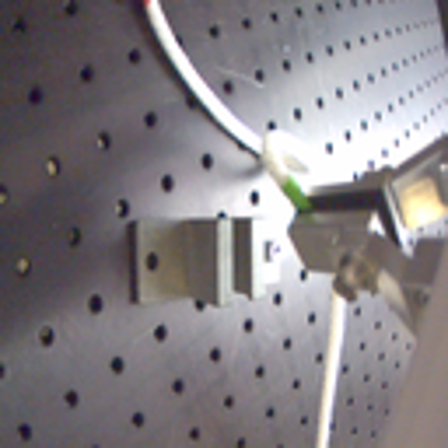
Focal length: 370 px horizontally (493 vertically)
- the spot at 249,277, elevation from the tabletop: 2.5 centimetres
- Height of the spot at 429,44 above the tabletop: 0.0 centimetres
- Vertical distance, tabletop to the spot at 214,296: 2.4 centimetres
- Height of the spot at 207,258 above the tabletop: 2.0 centimetres
